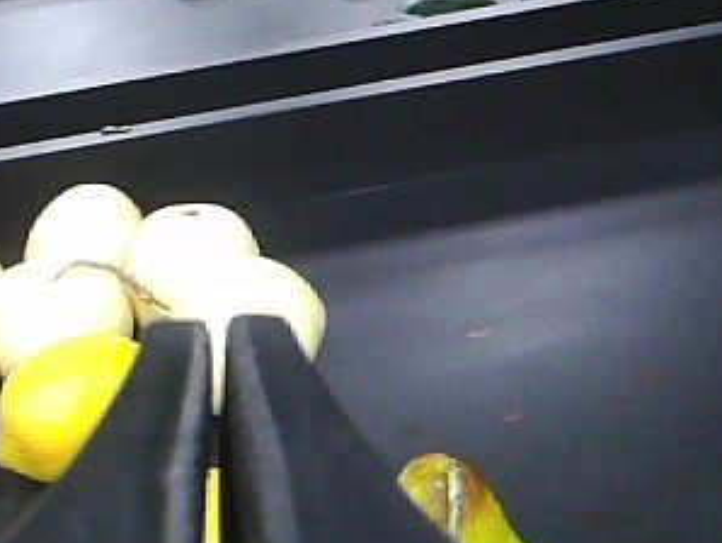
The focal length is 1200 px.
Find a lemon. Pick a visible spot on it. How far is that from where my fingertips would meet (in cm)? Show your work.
Where the fingertips would meet: at (206, 408), depth: about 12.0 cm
Lemon: at (59, 391), depth: about 57.6 cm
Ahead = object depth - fingertip depth = 57.6 - 12.0 = 45.6 cm
Right of the fingertips: about -7.0 cm
Down from the fingertips: about 10.5 cm
Distance = sqrt(ahead^2 + right^2 + down^2) = sqrt(45.6^2 + (-7.0)^2 + 10.5^2) = 47.3 cm
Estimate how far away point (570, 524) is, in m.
0.514
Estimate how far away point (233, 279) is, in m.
0.609
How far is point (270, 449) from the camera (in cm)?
9.0
